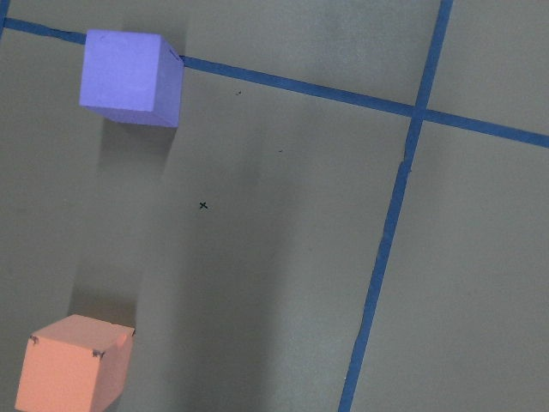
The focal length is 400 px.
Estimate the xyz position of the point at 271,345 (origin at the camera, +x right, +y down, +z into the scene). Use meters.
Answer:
(-0.003, 0.126, 0.354)

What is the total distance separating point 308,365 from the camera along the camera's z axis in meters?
0.352

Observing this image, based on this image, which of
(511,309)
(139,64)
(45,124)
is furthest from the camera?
(45,124)

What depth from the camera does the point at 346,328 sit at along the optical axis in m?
0.350

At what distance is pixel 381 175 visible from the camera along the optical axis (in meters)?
0.349

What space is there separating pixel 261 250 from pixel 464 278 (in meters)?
0.179

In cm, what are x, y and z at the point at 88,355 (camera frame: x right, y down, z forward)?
(-14.2, 11.5, 30.1)

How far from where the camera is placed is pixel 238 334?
35.6 centimetres

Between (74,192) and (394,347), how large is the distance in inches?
12.69

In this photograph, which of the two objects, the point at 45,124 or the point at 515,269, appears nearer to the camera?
the point at 515,269

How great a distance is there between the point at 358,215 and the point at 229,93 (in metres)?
0.160

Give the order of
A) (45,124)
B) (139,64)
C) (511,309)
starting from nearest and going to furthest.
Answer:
(139,64) → (511,309) → (45,124)

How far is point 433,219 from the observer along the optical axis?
0.346 m

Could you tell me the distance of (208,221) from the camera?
1.178 feet

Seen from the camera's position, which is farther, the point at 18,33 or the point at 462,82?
the point at 18,33

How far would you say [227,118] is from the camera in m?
0.359

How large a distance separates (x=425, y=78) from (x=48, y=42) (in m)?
0.349

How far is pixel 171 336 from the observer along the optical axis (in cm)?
36.0

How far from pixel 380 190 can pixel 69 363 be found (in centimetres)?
28.7

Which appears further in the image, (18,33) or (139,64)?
(18,33)

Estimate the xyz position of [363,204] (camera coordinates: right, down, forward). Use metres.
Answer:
(0.078, 0.000, 0.350)

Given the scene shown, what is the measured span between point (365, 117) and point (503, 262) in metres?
0.173

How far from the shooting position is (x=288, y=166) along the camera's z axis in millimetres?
355
